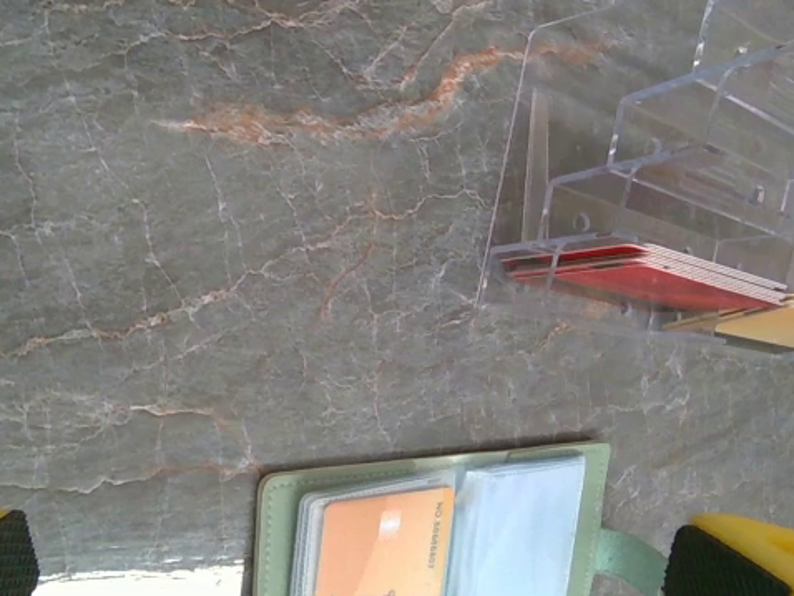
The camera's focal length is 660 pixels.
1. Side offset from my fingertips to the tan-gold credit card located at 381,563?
Right 1.0 cm
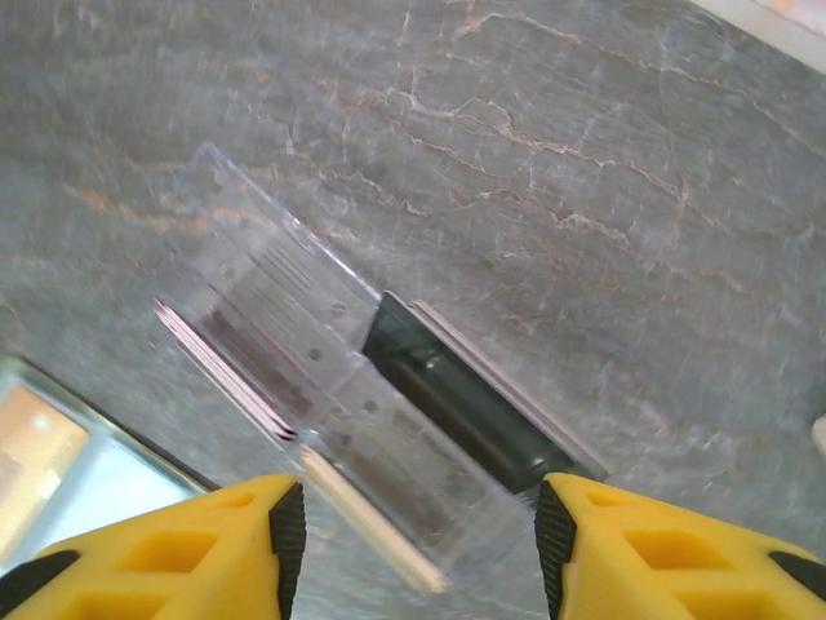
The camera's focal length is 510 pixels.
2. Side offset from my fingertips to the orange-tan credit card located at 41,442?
Left 21.5 cm
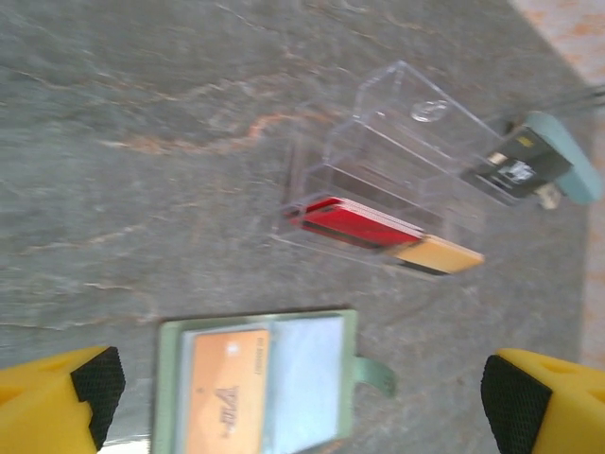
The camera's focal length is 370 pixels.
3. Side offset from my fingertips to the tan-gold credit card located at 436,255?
Right 11.5 cm
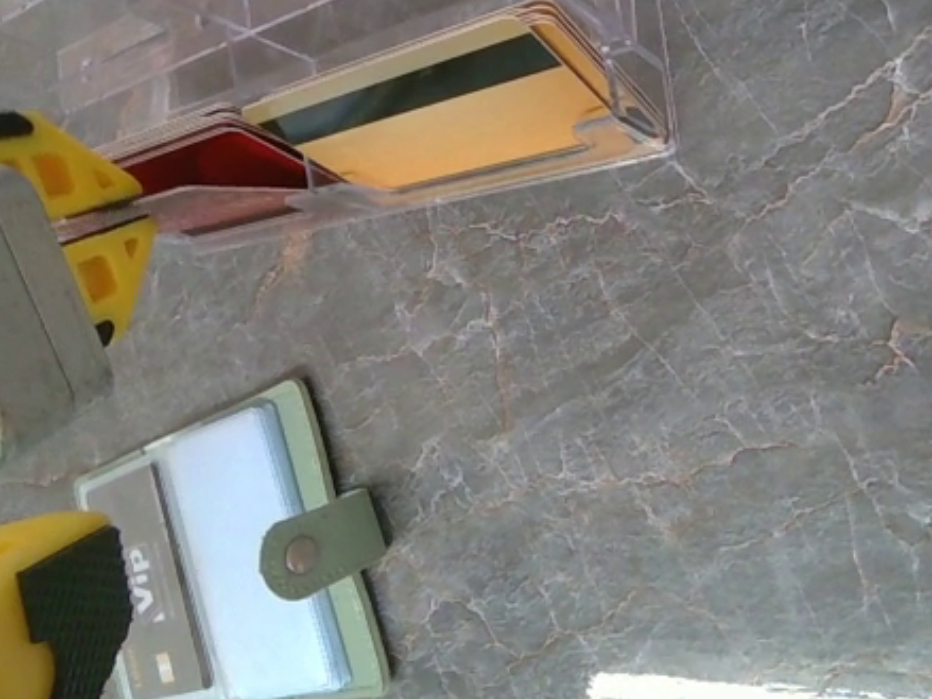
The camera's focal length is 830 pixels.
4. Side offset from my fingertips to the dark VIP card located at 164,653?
Left 14.3 cm
